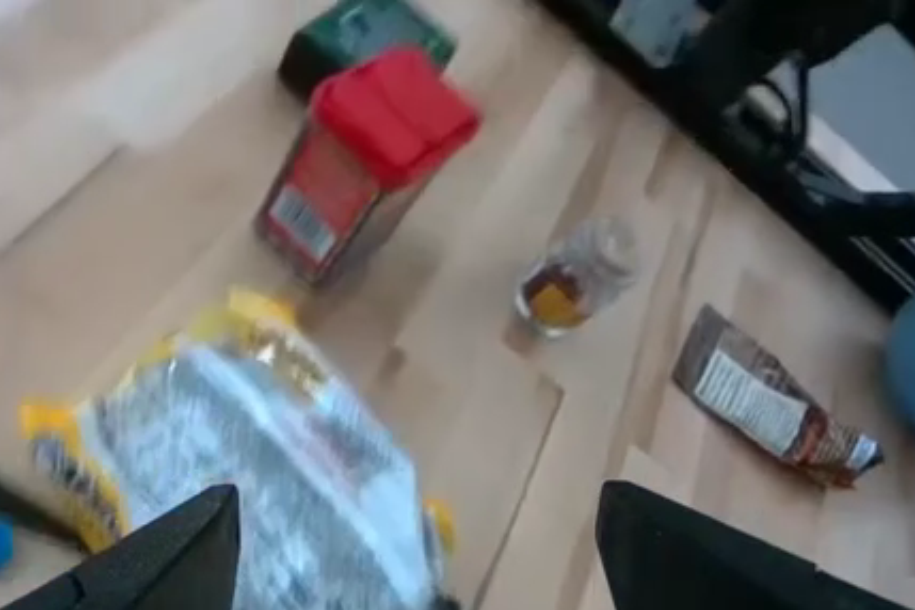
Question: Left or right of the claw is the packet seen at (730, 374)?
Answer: Right!

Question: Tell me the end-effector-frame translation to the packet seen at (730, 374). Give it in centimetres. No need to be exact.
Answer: It's 21 centimetres right, 7 centimetres down and 29 centimetres forward.

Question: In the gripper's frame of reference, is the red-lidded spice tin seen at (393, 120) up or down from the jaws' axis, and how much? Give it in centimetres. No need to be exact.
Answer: Go 6 centimetres up.

